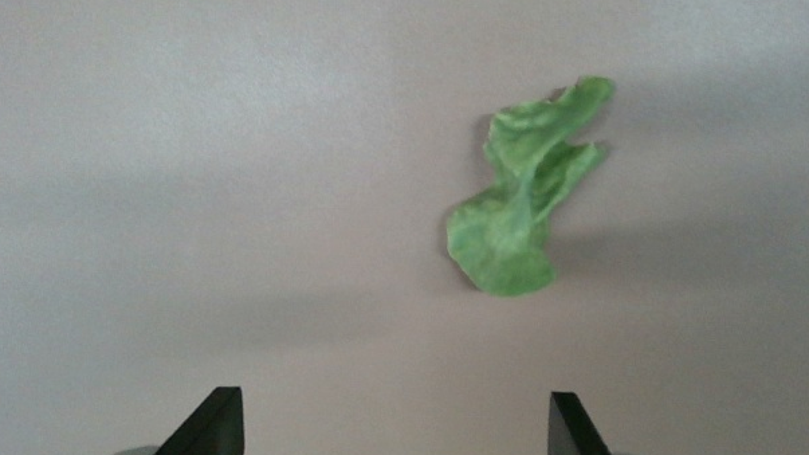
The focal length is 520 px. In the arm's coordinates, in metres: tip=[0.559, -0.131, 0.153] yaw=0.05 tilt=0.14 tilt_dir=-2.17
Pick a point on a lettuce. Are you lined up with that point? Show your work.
Lettuce: at (527, 189)
Where the gripper would land: (434, 272)
Offset right in the image ≈ 0.052 m
Offset up in the image ≈ 0.055 m
Image right, in the arm's axes = (cos(yaw), sin(yaw)) = (cos(0.05), sin(0.05)) = (0.999, 0.050)
Image up, in the arm's axes = (-sin(yaw), cos(yaw)) = (-0.050, 0.999)
Move = offset right × image right + offset up × image up = 0.052 × (0.999, 0.050) + 0.055 × (-0.050, 0.999) = (0.049, 0.058) m
Goal = tip + move = (0.559, -0.131) + (0.049, 0.058) = (0.608, -0.073) m
Length of the move = √(0.049² + 0.058²) = 0.076 m
Lined up (within 0.02 m)? 0.076 ≥ 0.02, so no
